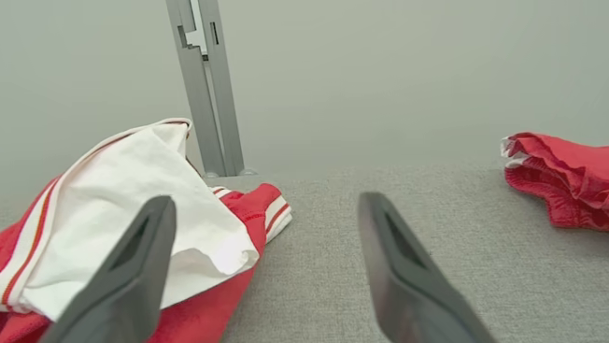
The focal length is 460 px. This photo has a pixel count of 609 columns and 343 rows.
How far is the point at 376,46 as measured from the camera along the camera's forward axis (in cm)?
74.0

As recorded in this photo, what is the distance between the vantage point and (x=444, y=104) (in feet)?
2.56

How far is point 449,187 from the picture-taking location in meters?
0.45

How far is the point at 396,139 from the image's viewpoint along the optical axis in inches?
31.85

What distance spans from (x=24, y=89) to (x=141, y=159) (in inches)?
25.97

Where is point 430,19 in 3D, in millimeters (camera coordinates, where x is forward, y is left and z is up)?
(722, -188, 231)

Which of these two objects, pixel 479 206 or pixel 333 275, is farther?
pixel 479 206

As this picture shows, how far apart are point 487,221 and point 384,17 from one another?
43.1 centimetres

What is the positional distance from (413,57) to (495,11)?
0.429 ft

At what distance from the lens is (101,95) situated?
77.5 centimetres

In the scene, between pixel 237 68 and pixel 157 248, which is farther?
pixel 237 68

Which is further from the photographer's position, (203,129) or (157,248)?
(203,129)

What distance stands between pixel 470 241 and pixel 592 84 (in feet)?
1.79

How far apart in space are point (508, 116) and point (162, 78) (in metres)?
0.58

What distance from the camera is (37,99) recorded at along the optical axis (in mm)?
777

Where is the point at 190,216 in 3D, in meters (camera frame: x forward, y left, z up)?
(0.264, 0.067, -0.026)

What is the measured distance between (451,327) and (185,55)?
740mm

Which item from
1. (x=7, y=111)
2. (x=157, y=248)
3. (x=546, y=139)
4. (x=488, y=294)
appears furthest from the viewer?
(x=7, y=111)

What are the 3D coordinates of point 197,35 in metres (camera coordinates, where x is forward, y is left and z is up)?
(0.734, 0.174, 0.221)

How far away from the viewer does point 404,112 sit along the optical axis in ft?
2.58

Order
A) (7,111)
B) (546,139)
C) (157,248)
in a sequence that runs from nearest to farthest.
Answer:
(157,248), (546,139), (7,111)

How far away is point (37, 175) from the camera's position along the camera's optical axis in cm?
84.4

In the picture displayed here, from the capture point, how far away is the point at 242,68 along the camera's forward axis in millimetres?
757
